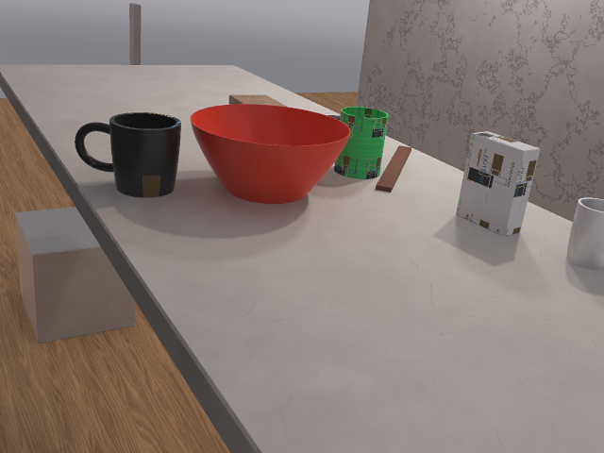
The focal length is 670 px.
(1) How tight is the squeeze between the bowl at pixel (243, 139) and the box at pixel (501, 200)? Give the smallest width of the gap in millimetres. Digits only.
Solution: 129
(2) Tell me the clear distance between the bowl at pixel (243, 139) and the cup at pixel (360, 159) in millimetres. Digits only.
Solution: 32
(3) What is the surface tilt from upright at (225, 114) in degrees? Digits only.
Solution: 18
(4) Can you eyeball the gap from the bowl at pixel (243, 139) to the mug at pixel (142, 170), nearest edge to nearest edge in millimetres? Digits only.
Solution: 10
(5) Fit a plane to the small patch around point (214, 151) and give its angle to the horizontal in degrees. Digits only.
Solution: 66
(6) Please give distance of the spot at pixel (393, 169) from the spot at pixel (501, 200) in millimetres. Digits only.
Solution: 199
